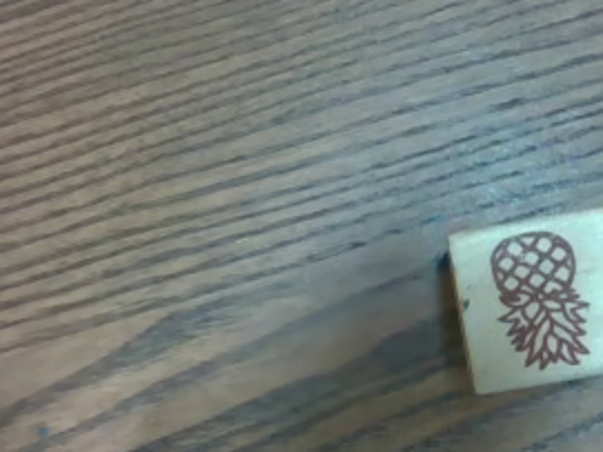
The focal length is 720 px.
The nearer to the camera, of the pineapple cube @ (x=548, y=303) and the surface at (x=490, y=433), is the pineapple cube @ (x=548, y=303).
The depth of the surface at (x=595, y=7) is 16.1 cm.
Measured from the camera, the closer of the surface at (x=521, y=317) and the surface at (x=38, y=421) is the surface at (x=521, y=317).
